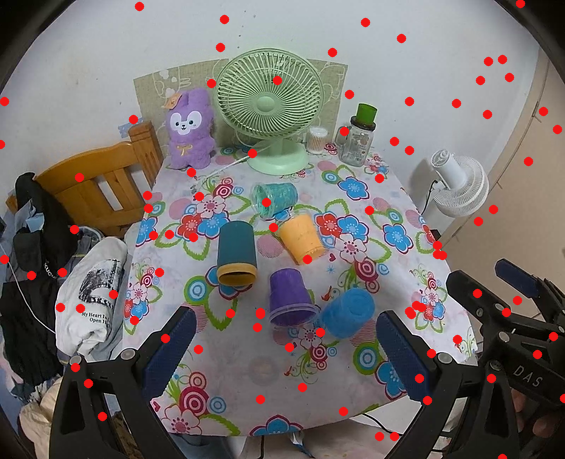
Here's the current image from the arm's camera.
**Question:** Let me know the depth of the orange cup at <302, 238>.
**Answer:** 36.9 cm

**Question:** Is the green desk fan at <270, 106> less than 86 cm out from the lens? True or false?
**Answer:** true

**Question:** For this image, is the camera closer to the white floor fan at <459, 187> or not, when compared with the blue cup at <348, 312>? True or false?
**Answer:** false

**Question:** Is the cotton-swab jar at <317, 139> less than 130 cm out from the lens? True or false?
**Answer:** true

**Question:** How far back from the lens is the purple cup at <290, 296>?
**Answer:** 29.8 cm

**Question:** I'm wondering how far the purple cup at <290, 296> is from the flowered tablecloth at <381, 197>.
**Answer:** 39.3 cm

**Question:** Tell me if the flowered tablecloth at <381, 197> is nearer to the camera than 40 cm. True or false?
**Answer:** false

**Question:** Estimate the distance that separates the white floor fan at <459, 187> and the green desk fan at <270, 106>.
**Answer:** 77.4 cm

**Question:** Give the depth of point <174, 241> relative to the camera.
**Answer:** 41.5 cm

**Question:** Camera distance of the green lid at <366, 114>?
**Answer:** 46.4 cm

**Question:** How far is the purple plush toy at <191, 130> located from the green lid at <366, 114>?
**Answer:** 45.7 cm

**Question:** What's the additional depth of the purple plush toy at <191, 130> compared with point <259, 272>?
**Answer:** 7.5 cm

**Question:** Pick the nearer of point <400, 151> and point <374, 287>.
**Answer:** point <374, 287>

